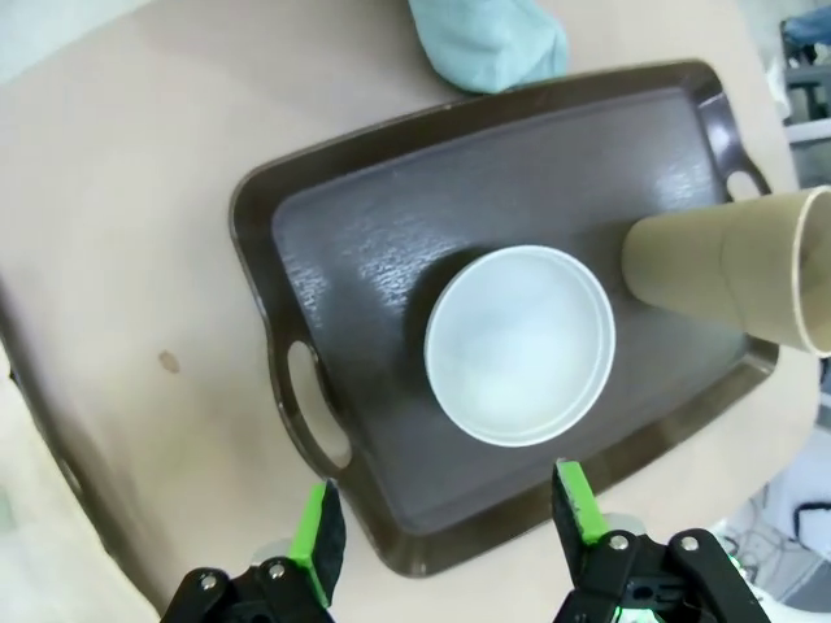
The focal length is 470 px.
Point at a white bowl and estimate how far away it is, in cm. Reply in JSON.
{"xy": [521, 327], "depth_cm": 29.1}
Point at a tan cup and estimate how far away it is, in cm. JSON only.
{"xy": [696, 265], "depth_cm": 24.0}
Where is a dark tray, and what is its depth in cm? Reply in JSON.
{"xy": [353, 227], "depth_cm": 28.4}
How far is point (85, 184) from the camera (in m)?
0.228
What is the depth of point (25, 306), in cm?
22.4
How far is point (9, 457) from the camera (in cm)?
21.9
